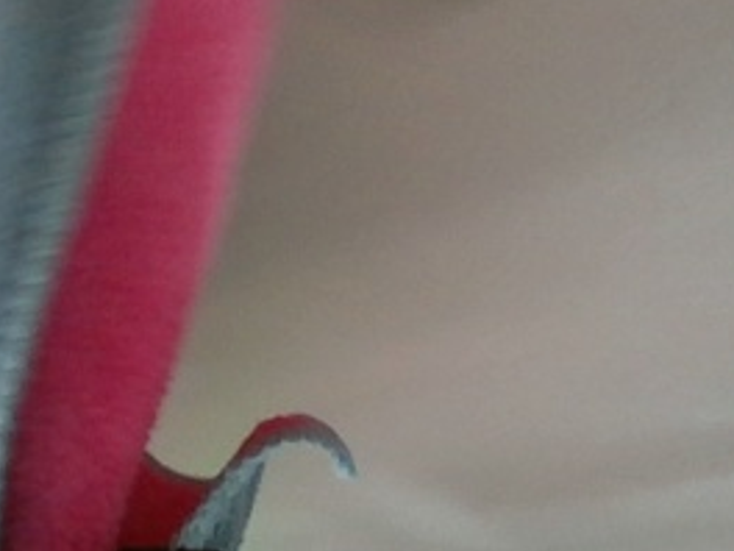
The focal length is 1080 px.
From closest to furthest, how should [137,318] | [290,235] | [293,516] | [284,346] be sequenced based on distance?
[137,318] → [290,235] → [284,346] → [293,516]

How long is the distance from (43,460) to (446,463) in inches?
18.01

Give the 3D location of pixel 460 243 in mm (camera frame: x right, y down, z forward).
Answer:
(35, -13, 428)

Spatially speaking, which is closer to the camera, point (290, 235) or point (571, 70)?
point (571, 70)

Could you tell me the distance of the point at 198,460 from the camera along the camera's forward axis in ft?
2.03

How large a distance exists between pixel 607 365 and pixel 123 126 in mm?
364

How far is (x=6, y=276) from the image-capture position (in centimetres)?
14.3

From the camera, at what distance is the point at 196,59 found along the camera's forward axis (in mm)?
171

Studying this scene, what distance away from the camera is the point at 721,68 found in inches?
13.55

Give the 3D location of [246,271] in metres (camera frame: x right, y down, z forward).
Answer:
(-0.053, -0.002, 0.460)

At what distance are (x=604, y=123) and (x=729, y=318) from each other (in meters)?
0.13

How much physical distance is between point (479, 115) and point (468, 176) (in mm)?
32

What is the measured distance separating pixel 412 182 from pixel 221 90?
23.1cm

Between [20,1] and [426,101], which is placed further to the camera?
[426,101]

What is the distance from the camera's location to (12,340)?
14.2 cm

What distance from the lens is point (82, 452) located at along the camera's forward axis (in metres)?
0.14

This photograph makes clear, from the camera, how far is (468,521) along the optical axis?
2.123 ft

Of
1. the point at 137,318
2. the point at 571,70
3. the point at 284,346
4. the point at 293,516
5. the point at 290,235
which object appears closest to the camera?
the point at 137,318

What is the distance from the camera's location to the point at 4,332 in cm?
14.2

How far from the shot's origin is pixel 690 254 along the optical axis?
1.380 feet

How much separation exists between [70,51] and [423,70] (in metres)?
0.21

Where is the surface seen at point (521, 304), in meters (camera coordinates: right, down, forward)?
(0.063, 0.012, 0.457)

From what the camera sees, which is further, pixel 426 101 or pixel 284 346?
pixel 284 346
